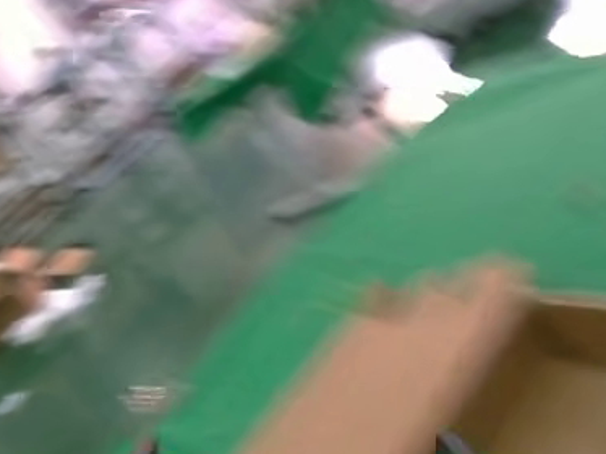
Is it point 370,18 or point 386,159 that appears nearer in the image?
point 386,159

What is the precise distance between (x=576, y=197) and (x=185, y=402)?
434mm

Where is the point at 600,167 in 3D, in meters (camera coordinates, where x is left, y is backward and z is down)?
(-0.265, -0.575, -0.053)

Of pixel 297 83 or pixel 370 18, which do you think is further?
pixel 370 18

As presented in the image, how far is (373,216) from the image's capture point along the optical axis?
0.753 m

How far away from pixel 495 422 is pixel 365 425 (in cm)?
8.8

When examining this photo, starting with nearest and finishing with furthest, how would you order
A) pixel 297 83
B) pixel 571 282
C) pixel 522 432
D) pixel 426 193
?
pixel 522 432
pixel 571 282
pixel 426 193
pixel 297 83

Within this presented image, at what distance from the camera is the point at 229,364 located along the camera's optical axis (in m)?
0.682

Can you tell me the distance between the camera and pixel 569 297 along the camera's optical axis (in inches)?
15.49

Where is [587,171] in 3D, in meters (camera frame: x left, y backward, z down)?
(-0.256, -0.582, -0.051)

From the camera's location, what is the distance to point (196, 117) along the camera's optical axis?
252.2cm

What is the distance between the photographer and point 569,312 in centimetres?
39.3

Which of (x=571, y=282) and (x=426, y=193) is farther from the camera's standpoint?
(x=426, y=193)

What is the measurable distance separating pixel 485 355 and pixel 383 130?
2.766m

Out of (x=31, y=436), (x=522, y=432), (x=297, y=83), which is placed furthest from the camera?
(x=31, y=436)

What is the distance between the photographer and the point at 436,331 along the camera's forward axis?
1.555ft

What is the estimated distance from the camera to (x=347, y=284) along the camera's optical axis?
673mm

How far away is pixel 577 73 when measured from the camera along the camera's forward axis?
0.733 m

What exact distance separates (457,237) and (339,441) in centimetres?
24.8

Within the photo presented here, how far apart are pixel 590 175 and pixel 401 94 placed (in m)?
2.848

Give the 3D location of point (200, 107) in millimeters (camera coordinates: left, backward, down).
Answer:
(409, -2497, -472)

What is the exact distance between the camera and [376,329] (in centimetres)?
57.6

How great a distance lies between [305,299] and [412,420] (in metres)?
0.310
